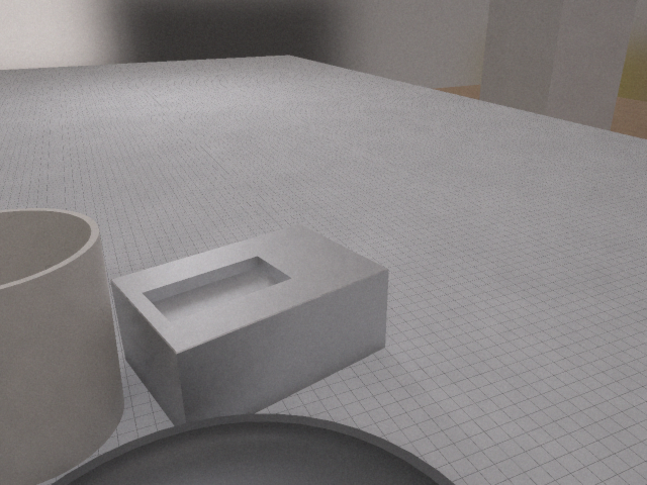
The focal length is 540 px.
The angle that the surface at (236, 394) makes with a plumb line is 0°.
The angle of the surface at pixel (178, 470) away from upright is 61°.
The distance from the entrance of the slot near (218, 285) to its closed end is 7 mm.
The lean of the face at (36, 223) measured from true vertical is 1°.
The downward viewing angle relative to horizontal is 24°.
